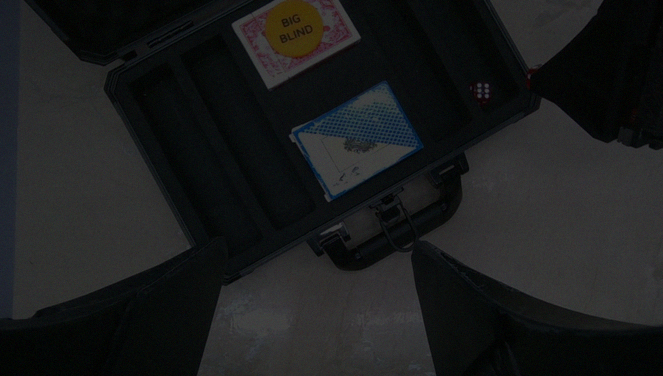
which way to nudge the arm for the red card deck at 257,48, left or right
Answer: Left
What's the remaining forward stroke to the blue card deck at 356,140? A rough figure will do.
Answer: 5 in
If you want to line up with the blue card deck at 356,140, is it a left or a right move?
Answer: Right
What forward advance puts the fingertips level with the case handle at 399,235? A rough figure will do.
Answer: 4 in
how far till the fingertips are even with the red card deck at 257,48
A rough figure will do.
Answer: 8 in
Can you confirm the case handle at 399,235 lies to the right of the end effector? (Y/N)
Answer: Y
